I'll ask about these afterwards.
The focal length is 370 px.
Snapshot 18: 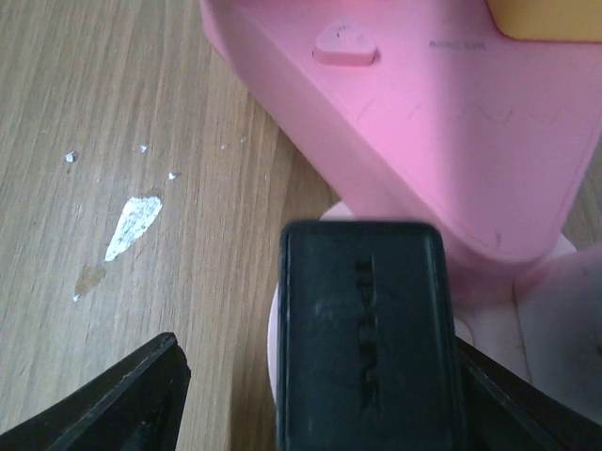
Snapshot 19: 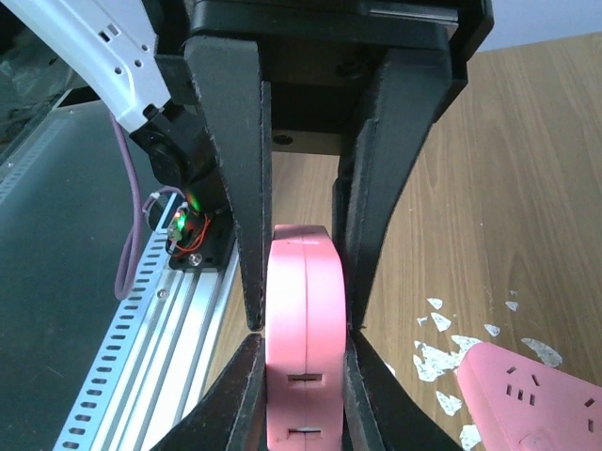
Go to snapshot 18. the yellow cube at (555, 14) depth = 10.3 cm
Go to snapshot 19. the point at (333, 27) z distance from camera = 9.8 cm
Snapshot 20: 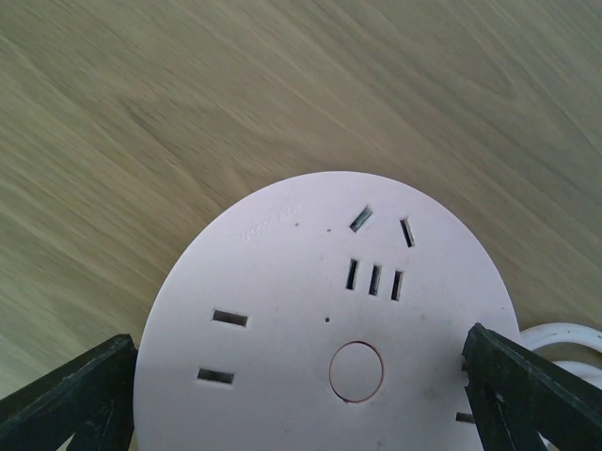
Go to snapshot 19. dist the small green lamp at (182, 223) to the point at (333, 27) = 37.5 cm
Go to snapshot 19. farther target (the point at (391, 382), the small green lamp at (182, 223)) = the small green lamp at (182, 223)
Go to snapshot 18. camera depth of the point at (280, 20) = 10.4 cm
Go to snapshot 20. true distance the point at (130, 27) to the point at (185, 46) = 1.7 cm
